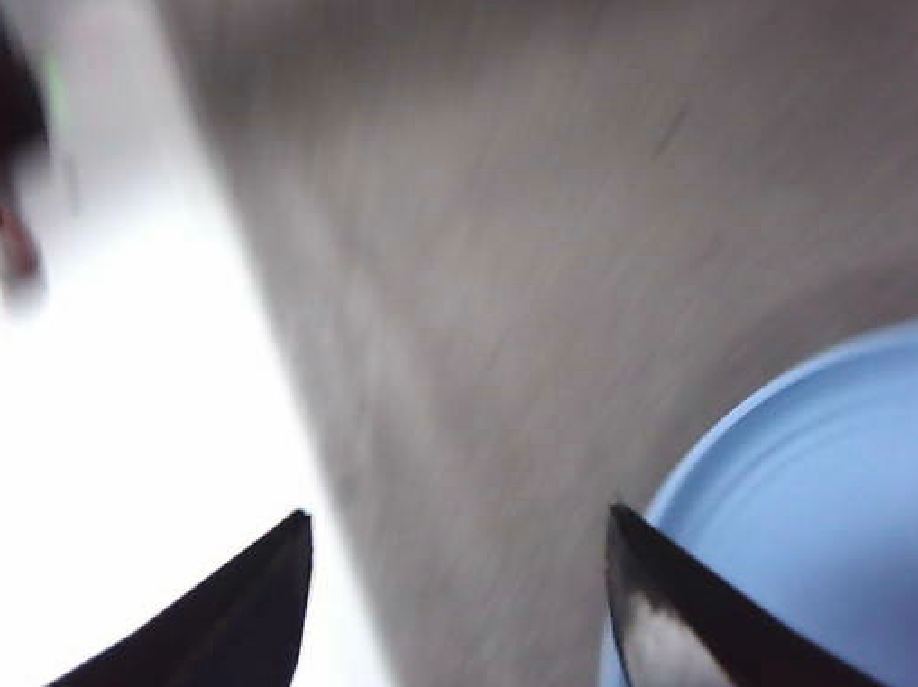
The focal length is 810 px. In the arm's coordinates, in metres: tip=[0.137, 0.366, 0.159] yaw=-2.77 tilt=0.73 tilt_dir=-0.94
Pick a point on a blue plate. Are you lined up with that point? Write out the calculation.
Blue plate: pixel (877, 505)
Where the gripper would land if lowered straight down: (552, 576)
Error right in the picture ≈ 0.090 m
Error up in the picture ≈ 0.020 m
Picture right, in the arm's axes = (cos(yaw), sin(yaw)) = (cos(-2.77), sin(-2.77)) = (-0.932, -0.363)
Picture up, in the arm's axes = (-sin(yaw), cos(yaw)) = (0.363, -0.932)
Move = error right × picture right + error up × picture up = 0.090 × (-0.932, -0.363) + 0.020 × (0.363, -0.932) = (-0.077, -0.051) m
Target = tip + move = (0.137, 0.366) + (-0.077, -0.051) = (0.060, 0.315) m
Length of the move = √((-0.077)² + (-0.051)²) = 0.092 m
Lined up (within 0.02 m)? 0.092 ≥ 0.02, so no
